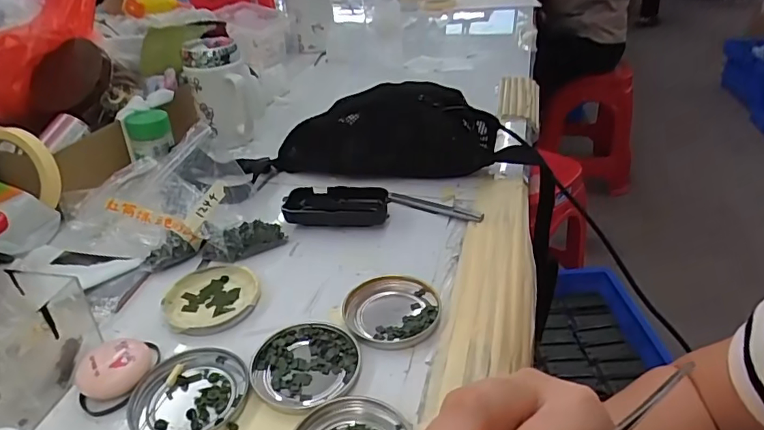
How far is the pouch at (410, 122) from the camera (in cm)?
63.3
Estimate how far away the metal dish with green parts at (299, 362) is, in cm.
37.5
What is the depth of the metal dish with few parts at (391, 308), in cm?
41.8
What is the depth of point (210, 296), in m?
0.435
